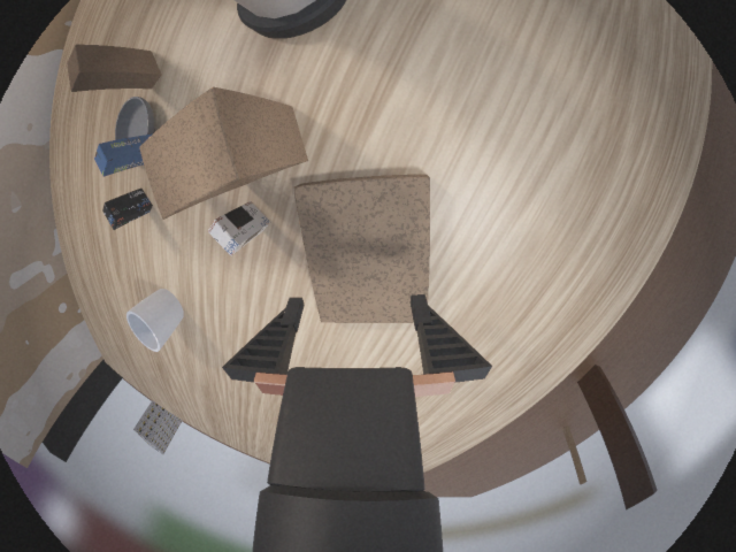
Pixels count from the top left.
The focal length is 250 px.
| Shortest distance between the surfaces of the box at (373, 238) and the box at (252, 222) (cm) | 4 |
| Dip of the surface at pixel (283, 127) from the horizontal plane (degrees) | 90 |
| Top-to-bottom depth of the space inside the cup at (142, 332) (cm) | 6 |
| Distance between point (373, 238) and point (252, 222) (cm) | 10 |
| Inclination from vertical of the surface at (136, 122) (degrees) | 89 |
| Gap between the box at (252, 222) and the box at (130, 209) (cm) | 14 |
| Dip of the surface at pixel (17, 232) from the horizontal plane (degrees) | 90 |
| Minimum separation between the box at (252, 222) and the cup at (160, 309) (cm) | 18 |
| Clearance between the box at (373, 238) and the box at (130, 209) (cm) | 20 |
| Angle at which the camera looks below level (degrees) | 60 |
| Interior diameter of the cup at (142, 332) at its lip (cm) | 6 |
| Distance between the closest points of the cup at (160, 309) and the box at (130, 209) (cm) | 10 |
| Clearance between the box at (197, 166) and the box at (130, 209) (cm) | 14 |
